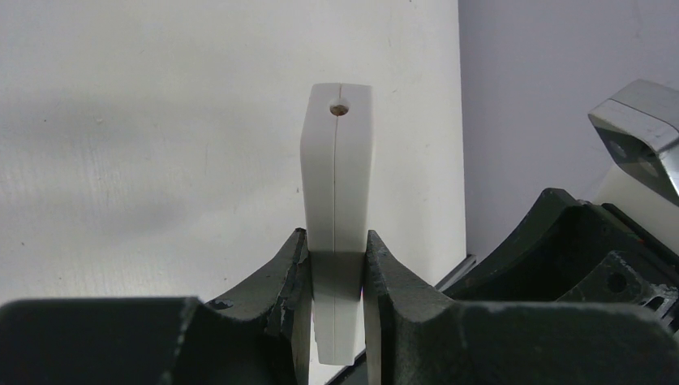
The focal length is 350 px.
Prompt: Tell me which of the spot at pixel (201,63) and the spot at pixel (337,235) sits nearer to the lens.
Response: The spot at pixel (337,235)

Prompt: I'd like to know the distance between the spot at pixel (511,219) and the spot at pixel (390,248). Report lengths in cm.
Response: 40.1 cm

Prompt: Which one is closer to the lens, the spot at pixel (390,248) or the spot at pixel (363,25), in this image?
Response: The spot at pixel (363,25)

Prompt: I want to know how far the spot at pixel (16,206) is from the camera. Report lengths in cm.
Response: 19.3 cm

